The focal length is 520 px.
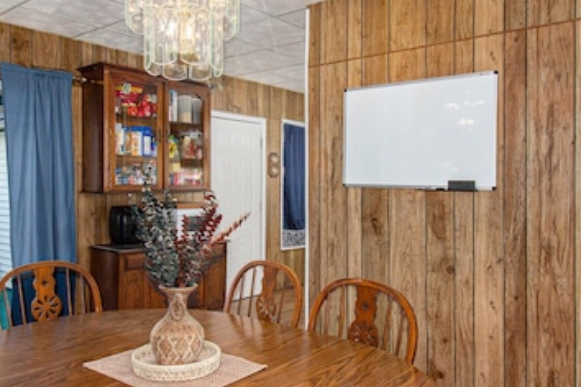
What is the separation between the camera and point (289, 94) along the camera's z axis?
6.32 metres

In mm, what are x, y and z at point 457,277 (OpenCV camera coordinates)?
(886, 452, 2760)

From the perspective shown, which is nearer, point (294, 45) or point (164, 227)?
point (164, 227)

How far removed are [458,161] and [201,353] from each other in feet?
5.86

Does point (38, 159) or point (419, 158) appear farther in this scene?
point (38, 159)

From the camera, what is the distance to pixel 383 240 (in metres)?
3.05

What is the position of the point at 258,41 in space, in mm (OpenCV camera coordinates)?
(-262, -1227, 4202)

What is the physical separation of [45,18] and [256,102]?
257cm

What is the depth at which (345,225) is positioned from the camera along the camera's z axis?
3.24m

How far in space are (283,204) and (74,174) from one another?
8.88ft

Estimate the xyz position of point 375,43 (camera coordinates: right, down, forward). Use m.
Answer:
(0.50, -0.89, 3.11)

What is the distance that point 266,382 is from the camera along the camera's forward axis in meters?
1.50

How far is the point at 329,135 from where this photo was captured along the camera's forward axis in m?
3.33

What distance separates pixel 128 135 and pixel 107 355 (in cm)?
271

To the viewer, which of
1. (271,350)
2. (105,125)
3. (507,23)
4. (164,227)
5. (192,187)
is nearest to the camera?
(164,227)

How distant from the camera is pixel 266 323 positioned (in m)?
2.17

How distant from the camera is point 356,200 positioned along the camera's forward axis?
3182 millimetres

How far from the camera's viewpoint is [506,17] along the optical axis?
104 inches

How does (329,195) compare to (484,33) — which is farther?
(329,195)

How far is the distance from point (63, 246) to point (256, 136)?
2617mm

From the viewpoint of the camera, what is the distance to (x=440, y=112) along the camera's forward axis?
286 centimetres

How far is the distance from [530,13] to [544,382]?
1.79 meters

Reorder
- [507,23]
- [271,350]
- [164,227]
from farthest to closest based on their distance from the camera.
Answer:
[507,23] > [271,350] > [164,227]
